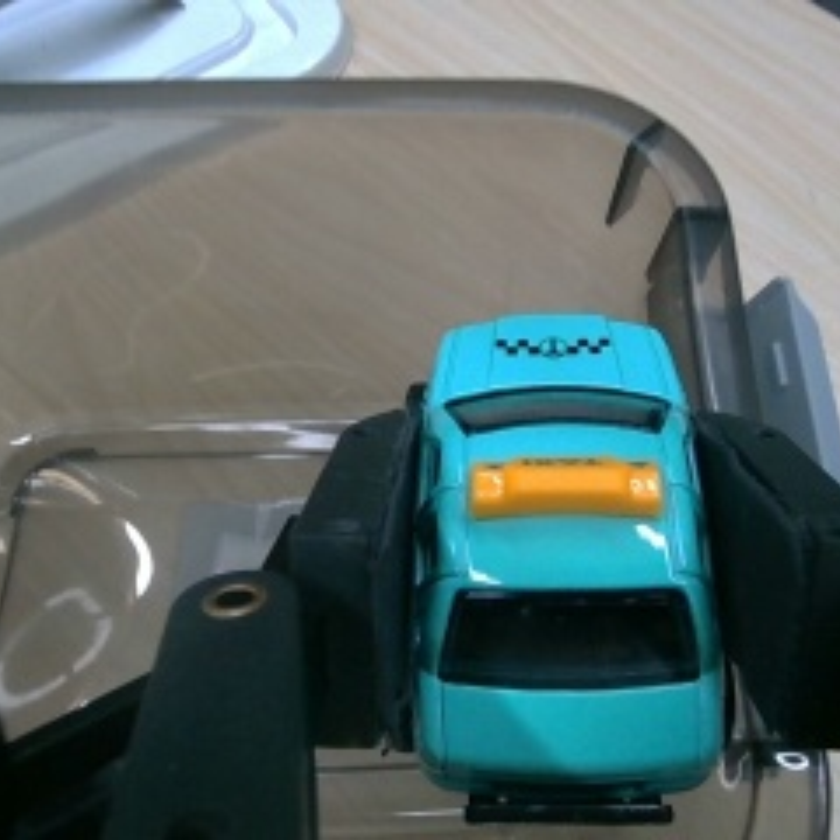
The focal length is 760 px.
Operator: I'm about to grab the teal toy taxi. How wide is it?
A) 0.020 metres
B) 0.031 metres
C) 0.049 metres
Robot: B
Operator: How far does the camera sit from the teal toy taxi?
A) 0.046 metres
B) 0.079 metres
Robot: B
